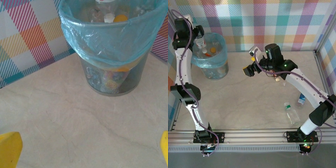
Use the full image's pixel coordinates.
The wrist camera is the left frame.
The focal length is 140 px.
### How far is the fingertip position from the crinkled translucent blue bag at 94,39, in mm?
~249 millimeters.

